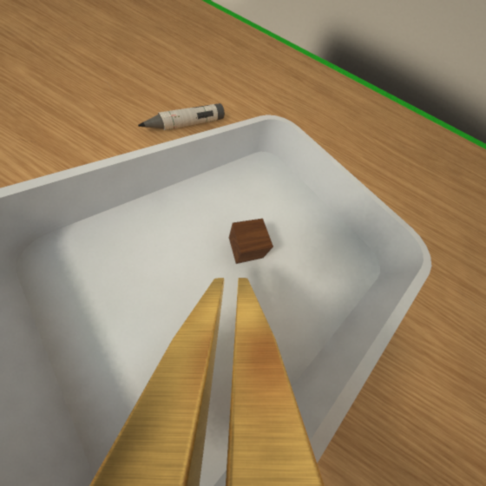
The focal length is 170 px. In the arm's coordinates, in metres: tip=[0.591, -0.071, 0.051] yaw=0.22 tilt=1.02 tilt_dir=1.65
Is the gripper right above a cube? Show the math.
Cube: pixel (249, 240)
Going straight down, the gripper lands at: (224, 291)
Gap right in the image ≈ 0.016 m
Gap up in the image ≈ 0.035 m
Image right, in the arm's axes = (cos(yaw), sin(yaw)) = (cos(0.22), sin(0.22)) = (0.976, 0.218)
Image up, in the arm's axes = (-sin(yaw), cos(yaw)) = (-0.218, 0.976)
Move = gap right × image right + gap up × image up = 0.016 × (0.976, 0.218) + 0.035 × (-0.218, 0.976) = (0.008, 0.038) m
Goal = tip + move = (0.591, -0.071) + (0.008, 0.038) = (0.599, -0.033) m
Length of the move = √(0.008² + 0.038²) = 0.039 m
Lined up (within 0.02 m)? 0.039 ≥ 0.02, so no
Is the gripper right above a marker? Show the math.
Marker: pixel (185, 117)
Going straight down, the gripper lands at: (224, 291)
Gap right in the image ≈ -0.059 m
Gap up in the image ≈ 0.209 m
Image right, in the arm's axes = (cos(yaw), sin(yaw)) = (cos(0.22), sin(0.22)) = (0.976, 0.218)
Image up, in the arm's axes = (-sin(yaw), cos(yaw)) = (-0.218, 0.976)
Move = gap right × image right + gap up × image up = -0.059 × (0.976, 0.218) + 0.209 × (-0.218, 0.976) = (-0.103, 0.191) m
Goal = tip + move = (0.591, -0.071) + (-0.103, 0.191) = (0.488, 0.120) m
Length of the move = √((-0.103)² + 0.191²) = 0.217 m
Lined up (within 0.02 m)? 0.217 ≥ 0.02, so no
